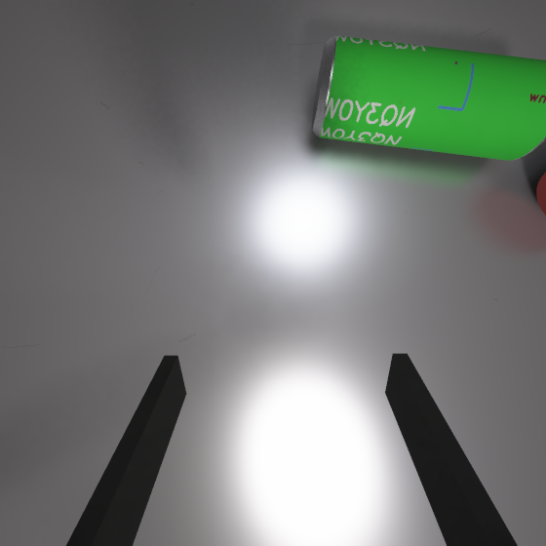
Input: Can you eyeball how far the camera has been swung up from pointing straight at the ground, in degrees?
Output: 1 deg
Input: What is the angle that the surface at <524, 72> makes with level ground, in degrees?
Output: 12 deg
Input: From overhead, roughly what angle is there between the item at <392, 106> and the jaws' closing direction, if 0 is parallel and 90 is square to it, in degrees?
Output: 8 deg
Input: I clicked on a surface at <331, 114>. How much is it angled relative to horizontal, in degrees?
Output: 57 deg
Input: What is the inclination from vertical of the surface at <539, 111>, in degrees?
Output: 62 deg
